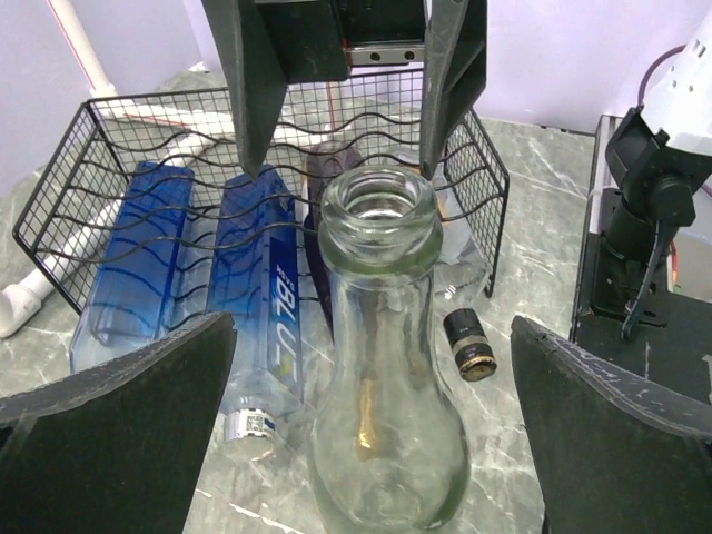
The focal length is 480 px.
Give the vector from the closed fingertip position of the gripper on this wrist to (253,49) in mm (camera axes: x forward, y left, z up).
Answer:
(98, 57, 129)

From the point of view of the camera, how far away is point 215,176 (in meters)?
0.644

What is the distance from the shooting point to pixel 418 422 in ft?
0.567

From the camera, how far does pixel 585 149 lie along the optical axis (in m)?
0.639

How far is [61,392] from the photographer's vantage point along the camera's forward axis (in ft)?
0.291

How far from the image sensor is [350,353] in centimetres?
14.7

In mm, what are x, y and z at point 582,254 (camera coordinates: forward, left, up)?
(504, -246, 14)

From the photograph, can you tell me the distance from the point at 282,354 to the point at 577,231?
1.201 ft

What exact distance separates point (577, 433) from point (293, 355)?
30.3 cm

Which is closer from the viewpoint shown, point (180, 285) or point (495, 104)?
point (180, 285)

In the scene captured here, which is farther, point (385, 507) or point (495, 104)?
point (495, 104)

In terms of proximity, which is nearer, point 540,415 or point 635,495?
point 635,495

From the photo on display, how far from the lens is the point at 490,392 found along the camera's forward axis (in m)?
0.403

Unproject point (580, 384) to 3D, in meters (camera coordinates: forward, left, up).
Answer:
(0.092, -0.044, -0.023)

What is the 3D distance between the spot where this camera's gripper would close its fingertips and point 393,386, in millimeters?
23

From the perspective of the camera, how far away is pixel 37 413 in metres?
0.076

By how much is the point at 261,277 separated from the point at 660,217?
35.2 cm

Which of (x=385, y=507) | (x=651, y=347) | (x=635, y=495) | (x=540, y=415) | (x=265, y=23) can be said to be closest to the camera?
(x=635, y=495)

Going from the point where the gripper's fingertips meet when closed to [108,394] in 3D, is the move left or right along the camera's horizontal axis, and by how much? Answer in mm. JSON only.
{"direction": "left", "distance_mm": 49}

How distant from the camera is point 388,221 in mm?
115

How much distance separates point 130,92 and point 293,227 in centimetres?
48.5

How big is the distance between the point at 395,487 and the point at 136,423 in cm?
12.5

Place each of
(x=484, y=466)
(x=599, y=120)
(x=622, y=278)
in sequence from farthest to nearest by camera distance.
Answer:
(x=599, y=120), (x=622, y=278), (x=484, y=466)

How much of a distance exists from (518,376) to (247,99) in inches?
7.30

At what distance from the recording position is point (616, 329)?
16.94 inches

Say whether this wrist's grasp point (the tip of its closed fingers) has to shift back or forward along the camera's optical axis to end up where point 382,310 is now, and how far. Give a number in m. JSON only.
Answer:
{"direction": "back", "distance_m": 0.022}

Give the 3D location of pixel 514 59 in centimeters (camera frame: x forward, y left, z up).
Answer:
(68.5, -23.2, 30.3)
